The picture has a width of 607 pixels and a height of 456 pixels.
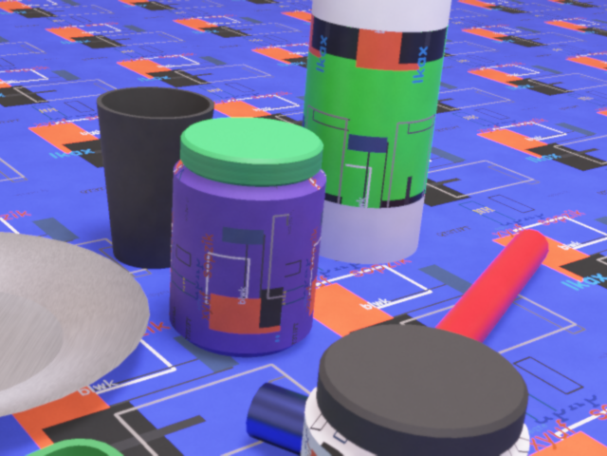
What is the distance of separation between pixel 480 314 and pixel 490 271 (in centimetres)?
6.0

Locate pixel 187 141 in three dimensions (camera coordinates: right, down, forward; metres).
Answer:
(-0.060, -0.045, 0.506)

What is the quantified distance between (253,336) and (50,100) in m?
0.520

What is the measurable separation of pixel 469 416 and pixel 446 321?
22.0cm

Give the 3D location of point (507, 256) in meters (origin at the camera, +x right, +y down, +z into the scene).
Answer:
(0.128, 0.018, 0.625)

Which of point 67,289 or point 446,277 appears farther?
point 446,277

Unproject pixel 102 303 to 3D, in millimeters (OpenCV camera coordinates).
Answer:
(-112, 42, 546)

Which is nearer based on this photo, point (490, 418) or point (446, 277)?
point (490, 418)

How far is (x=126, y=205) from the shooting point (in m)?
0.604

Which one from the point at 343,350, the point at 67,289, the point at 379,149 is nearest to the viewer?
the point at 343,350

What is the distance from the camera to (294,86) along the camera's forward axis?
1.075m

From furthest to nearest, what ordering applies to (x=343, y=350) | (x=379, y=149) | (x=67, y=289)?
1. (x=379, y=149)
2. (x=67, y=289)
3. (x=343, y=350)

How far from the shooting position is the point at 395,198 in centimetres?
64.4

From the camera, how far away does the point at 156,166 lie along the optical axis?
589 millimetres

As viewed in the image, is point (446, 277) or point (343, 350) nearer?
point (343, 350)

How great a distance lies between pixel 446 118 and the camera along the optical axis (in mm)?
1005

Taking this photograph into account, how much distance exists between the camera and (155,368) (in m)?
0.513

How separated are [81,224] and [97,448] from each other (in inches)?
11.36

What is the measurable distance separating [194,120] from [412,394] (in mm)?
301

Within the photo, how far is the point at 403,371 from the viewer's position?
1.123 feet

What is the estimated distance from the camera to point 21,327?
533mm

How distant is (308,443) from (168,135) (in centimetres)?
28.4

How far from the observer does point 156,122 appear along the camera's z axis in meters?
0.575
